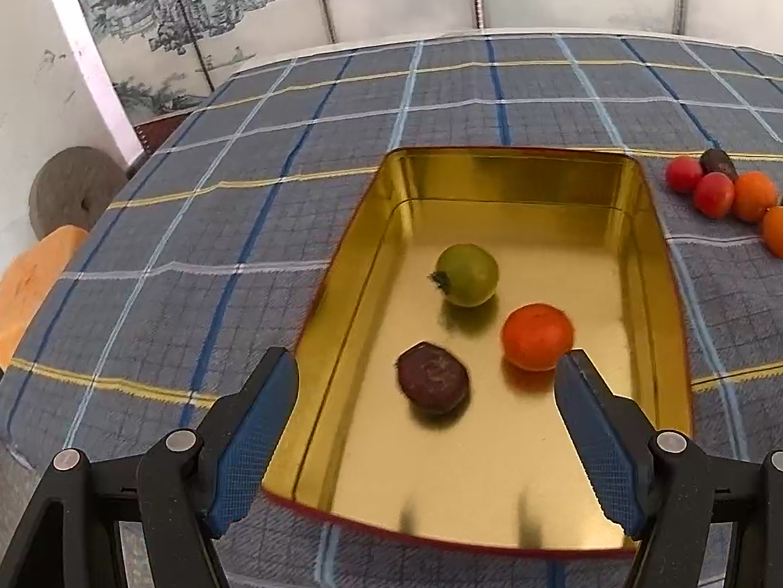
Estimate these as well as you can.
Sweeping sideways from the photo's centre, which direction gets you to the orange fruit seen at [757, 193] before you hit the edge, right or left? right
Dragging a cursor across the photo from the right edge to the left edge, which would it pass first, the green fruit seen at [466, 272] or the orange fruit seen at [757, 193]? the orange fruit
Which of the orange fruit seen at [757, 193] or the dark wrinkled fruit seen at [431, 376] leaves more empty space between itself and the bottom of the image? the orange fruit
